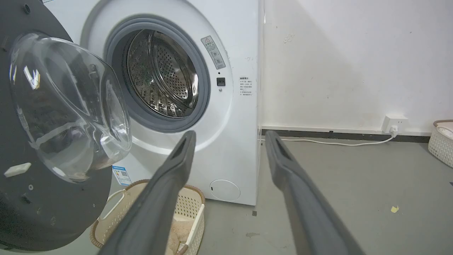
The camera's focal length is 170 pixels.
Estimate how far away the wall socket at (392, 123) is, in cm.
82.9
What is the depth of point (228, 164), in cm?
56.5
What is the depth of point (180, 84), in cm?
88.0
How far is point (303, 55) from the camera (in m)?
0.84
